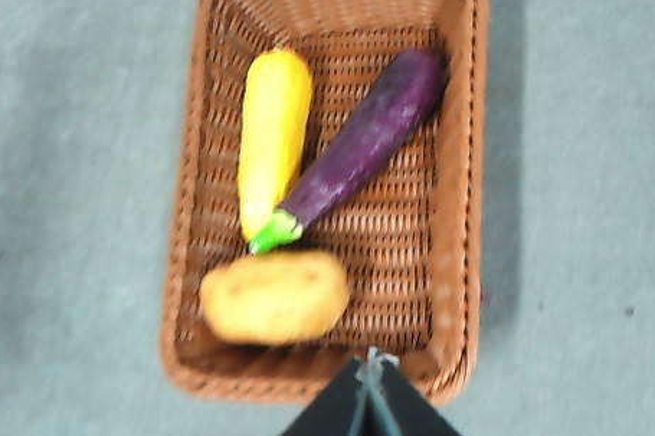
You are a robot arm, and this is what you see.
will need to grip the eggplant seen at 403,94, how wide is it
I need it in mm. My estimate is 34 millimeters.
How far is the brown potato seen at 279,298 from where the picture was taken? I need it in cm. It's roughly 38 centimeters from the lens.
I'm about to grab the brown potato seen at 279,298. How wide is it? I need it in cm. roughly 5 centimeters
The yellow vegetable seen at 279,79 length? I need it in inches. Best guess, 5 inches.
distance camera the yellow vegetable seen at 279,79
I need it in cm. Estimated at 43 centimeters.
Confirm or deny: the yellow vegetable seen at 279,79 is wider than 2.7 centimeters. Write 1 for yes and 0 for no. 1
